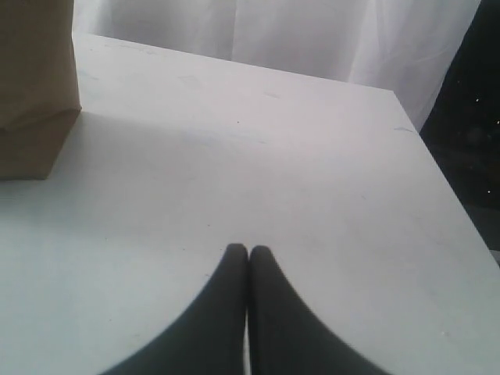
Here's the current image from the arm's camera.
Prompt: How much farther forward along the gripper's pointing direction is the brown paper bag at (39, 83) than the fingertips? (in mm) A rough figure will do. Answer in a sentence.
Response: The brown paper bag lies ahead of the gripper tips, along the gripper axis, by 240 mm.

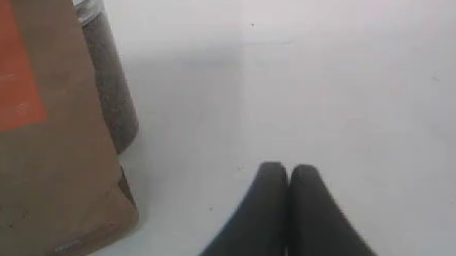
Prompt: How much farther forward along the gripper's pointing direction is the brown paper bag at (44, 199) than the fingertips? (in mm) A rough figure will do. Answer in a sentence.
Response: The brown paper bag lies ahead of the gripper tips, along the gripper axis, by 130 mm.

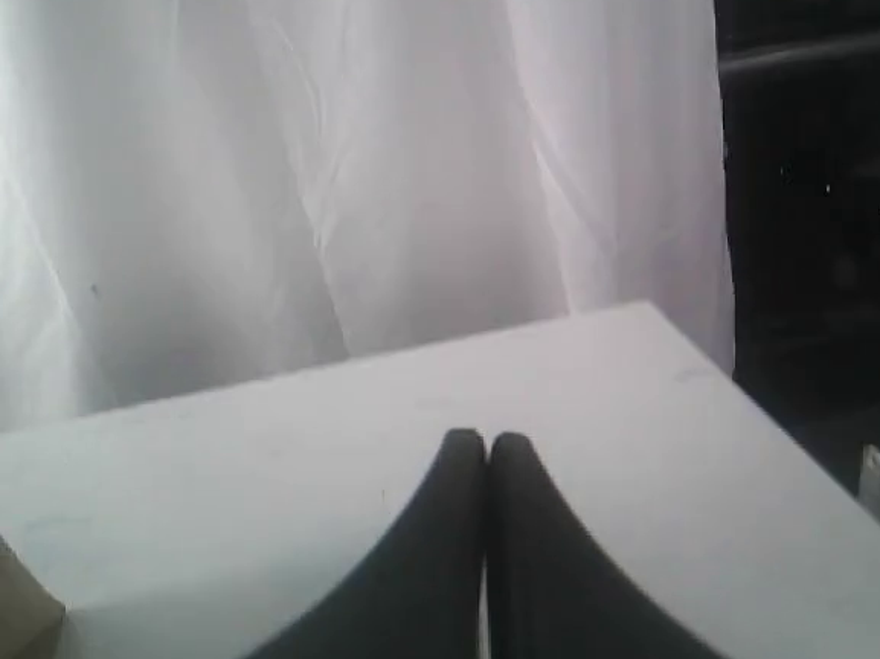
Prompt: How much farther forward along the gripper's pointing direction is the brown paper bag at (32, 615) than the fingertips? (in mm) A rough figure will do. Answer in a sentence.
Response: The brown paper bag lies ahead of the gripper tips, along the gripper axis, by 214 mm.

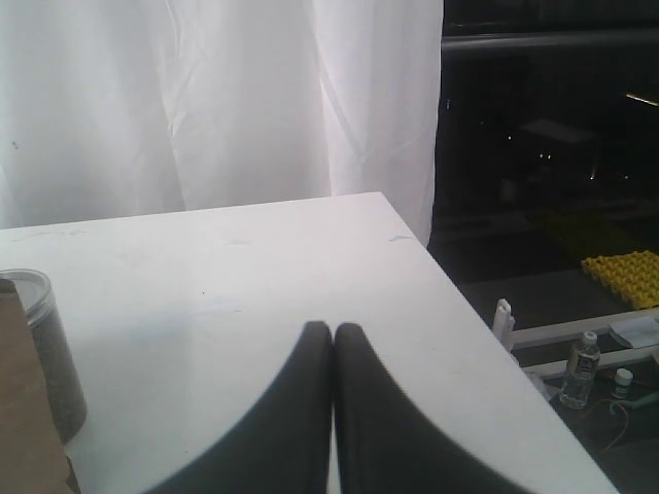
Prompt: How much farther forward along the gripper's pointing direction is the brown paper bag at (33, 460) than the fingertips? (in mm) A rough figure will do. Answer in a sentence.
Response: The brown paper bag lies ahead of the gripper tips, along the gripper axis, by 114 mm.

